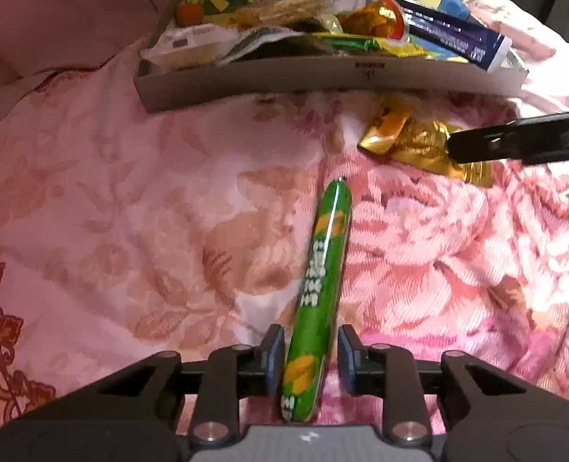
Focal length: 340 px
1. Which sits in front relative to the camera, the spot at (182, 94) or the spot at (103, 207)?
The spot at (103, 207), by the look of it.
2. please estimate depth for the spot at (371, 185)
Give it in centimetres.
That's 21.5 cm.
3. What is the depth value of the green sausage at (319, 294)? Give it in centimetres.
15.5 cm, roughly.
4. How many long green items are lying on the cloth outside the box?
Just one
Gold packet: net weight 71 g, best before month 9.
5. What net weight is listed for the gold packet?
The gold packet's net weight is listed as 71 g.
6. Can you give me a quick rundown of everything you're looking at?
My black gripper is over a pink patterned cloth, with a slim green item that has orange and white markings lying between its fingers. Farther away are a shiny gold packet and an open box full of colourful wrapped items. A dark, blurry object also pokes in from the right.
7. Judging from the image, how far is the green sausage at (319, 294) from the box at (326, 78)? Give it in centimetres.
Close to 18.0 cm.
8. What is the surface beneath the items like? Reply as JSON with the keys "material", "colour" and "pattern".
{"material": "fabric", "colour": "pink", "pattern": "floral"}
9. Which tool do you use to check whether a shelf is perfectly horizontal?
A spirit level
